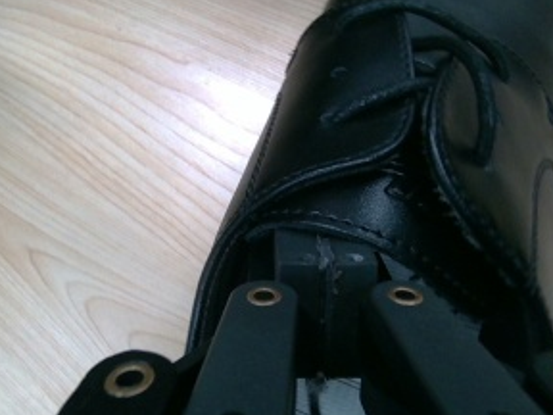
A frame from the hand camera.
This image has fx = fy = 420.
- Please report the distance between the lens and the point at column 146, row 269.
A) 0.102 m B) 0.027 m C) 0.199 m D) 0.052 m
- C
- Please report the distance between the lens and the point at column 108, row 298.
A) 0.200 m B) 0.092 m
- A
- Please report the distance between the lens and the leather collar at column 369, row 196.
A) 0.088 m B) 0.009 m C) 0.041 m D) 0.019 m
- A
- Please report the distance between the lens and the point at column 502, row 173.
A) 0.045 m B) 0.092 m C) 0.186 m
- B
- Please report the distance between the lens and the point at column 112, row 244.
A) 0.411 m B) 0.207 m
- B
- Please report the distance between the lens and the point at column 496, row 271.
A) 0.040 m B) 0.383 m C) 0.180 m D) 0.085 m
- D
